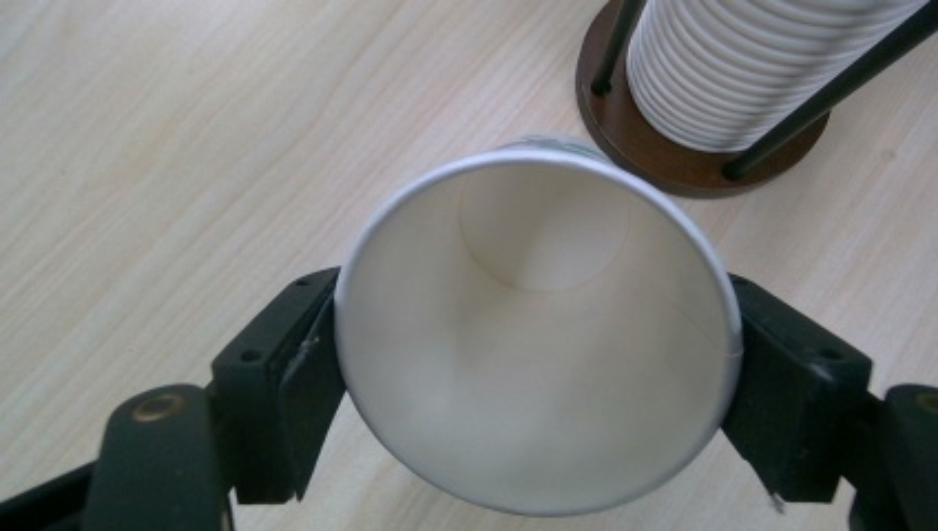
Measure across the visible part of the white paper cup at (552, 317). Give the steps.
Real span ~ 6.3 cm
Endpoints: (407, 464), (668, 202)
Span in the image = sqrt((668 - 407)**2 + (464 - 202)**2) = 370 px
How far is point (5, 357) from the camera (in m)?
0.194
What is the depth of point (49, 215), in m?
0.205
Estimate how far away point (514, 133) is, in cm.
21.1
